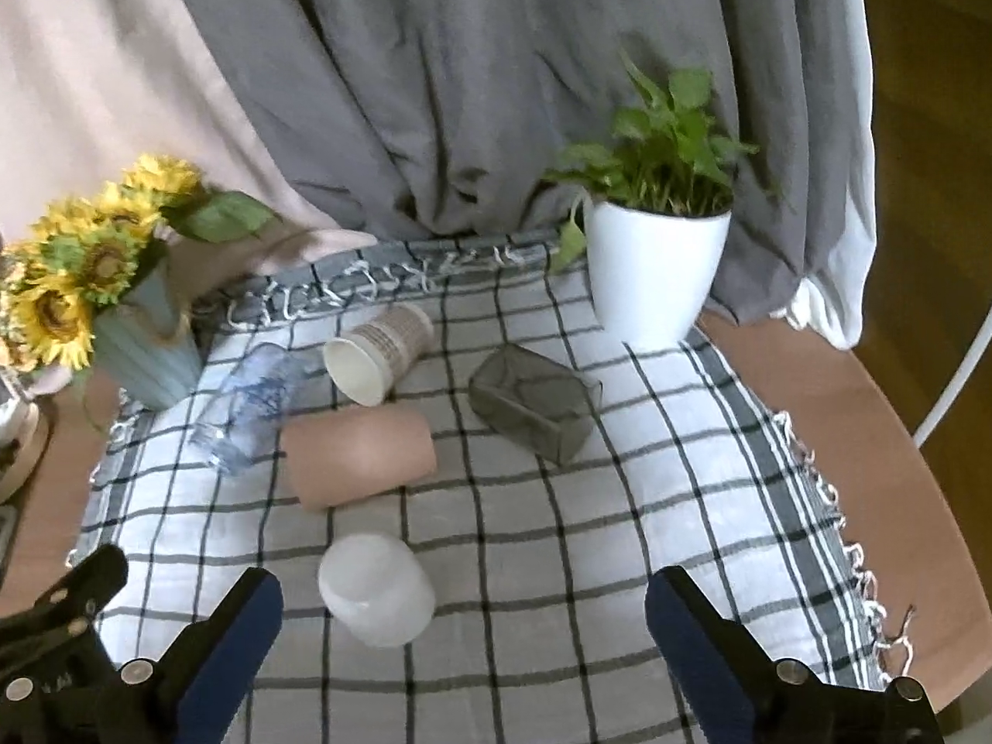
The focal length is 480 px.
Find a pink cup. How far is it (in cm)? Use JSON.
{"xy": [359, 454], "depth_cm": 34.1}
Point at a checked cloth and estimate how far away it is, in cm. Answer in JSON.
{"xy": [533, 680], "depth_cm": 27.7}
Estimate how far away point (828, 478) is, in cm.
33.5
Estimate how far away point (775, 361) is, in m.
0.43
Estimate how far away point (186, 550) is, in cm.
36.4
